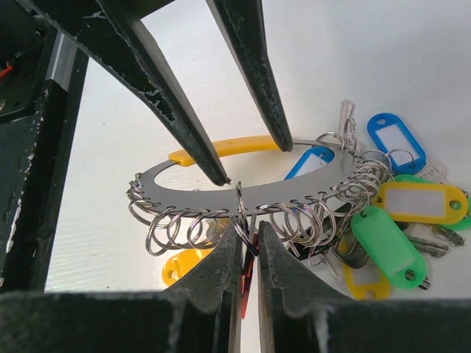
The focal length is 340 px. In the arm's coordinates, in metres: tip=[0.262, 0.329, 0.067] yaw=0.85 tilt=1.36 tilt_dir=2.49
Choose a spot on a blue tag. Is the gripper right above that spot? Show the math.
Blue tag: at (392, 137)
Where the gripper would land: (283, 261)
Error right in the picture ~ 0.075 m
Error up in the picture ~ 0.074 m
Picture right, in the arm's axes = (cos(yaw), sin(yaw)) = (cos(0.85), sin(0.85)) = (0.660, 0.751)
Picture up, in the arm's axes = (-sin(yaw), cos(yaw)) = (-0.751, 0.660)
Move = error right * picture right + error up * picture up = 0.075 * (0.660, 0.751) + 0.074 * (-0.751, 0.660) = (-0.006, 0.105) m
Target = tip + move = (0.262, 0.329) + (-0.006, 0.105) = (0.256, 0.434) m
Distance to move = sqrt((-0.006)**2 + 0.105**2) = 0.105 m
Lined up (within 0.02 m)? 0.105 >= 0.02, so no
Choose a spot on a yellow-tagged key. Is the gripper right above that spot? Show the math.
Yellow-tagged key: at (420, 202)
Where the gripper would land: (283, 261)
Error right in the picture ~ 0.080 m
Error up in the picture ~ 0.024 m
Picture right, in the arm's axes = (cos(yaw), sin(yaw)) = (cos(0.85), sin(0.85)) = (0.660, 0.751)
Picture up, in the arm's axes = (-sin(yaw), cos(yaw)) = (-0.751, 0.660)
Move = error right * picture right + error up * picture up = 0.080 * (0.660, 0.751) + 0.024 * (-0.751, 0.660) = (0.035, 0.076) m
Target = tip + move = (0.262, 0.329) + (0.035, 0.076) = (0.297, 0.405) m
Distance to move = sqrt(0.035**2 + 0.076**2) = 0.084 m
Lined up (within 0.02 m)? 0.084 >= 0.02, so no
